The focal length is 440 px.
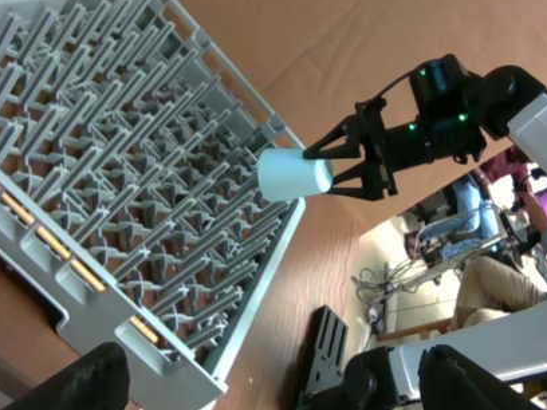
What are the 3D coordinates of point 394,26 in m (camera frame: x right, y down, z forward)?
(0.227, -0.334, 0.815)

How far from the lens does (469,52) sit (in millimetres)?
799

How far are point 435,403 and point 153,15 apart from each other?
775mm

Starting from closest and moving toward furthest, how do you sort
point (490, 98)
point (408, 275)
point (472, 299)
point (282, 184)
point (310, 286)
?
point (490, 98) → point (282, 184) → point (310, 286) → point (472, 299) → point (408, 275)

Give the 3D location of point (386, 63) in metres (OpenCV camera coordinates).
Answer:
(0.221, -0.276, 0.850)

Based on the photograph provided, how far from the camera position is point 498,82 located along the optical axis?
0.46 metres

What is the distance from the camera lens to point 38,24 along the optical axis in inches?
20.54

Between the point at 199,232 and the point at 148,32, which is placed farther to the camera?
the point at 148,32

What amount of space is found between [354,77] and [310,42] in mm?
112

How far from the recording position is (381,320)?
2.54 meters

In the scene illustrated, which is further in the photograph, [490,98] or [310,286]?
[310,286]

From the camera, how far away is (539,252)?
6.538 ft

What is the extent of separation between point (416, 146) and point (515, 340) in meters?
0.24

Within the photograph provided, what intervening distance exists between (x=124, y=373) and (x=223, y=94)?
2.276 feet

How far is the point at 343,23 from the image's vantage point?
84.0 centimetres

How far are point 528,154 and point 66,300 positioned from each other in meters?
0.47

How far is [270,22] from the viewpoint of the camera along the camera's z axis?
877 mm

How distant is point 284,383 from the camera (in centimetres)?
58.7

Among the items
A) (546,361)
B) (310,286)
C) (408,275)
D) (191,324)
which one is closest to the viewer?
(546,361)

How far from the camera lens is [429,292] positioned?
8.533 feet

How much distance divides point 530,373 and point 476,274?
1733 millimetres

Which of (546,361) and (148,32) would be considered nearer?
(546,361)

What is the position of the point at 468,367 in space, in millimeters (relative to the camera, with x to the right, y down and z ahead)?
(36, 30, 79)
